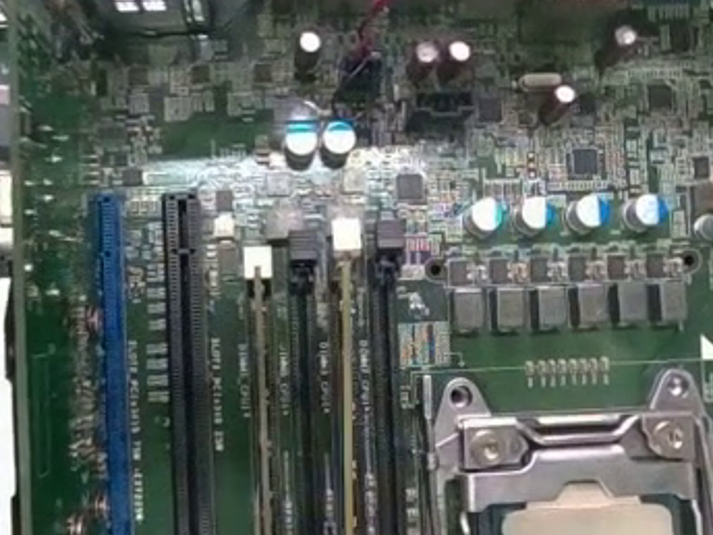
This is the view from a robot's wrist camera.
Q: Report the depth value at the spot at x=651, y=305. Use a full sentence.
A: The spot at x=651, y=305 lies at roughly 21.3 cm from the camera.
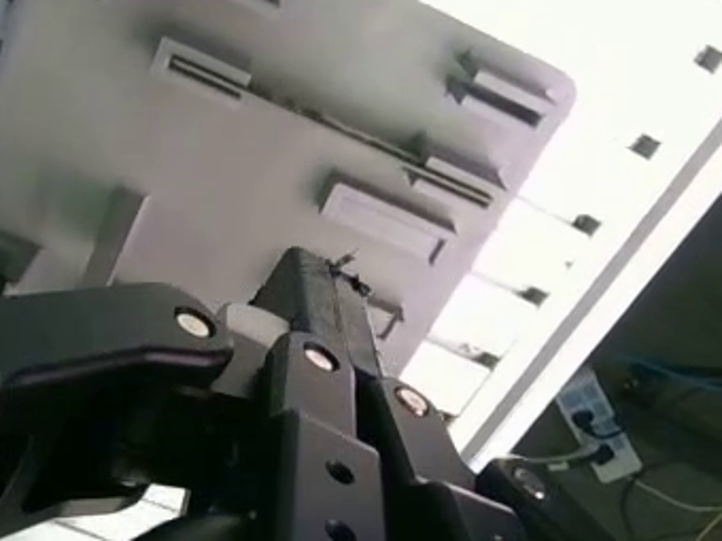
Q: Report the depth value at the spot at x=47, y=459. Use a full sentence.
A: The spot at x=47, y=459 lies at roughly 9.7 cm from the camera.
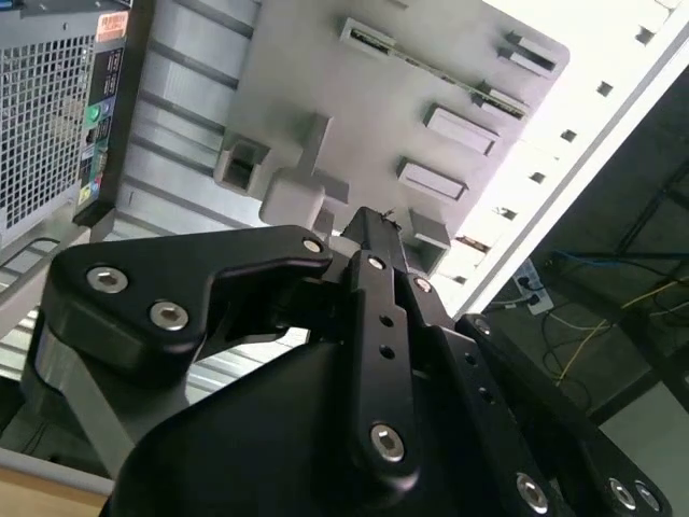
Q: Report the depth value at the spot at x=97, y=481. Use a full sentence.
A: The spot at x=97, y=481 lies at roughly 92.2 cm from the camera.
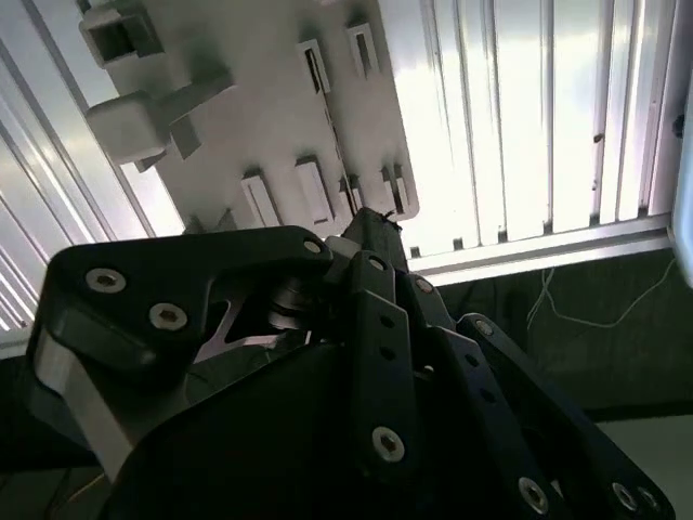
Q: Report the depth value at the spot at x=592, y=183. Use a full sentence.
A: The spot at x=592, y=183 lies at roughly 36.2 cm from the camera.
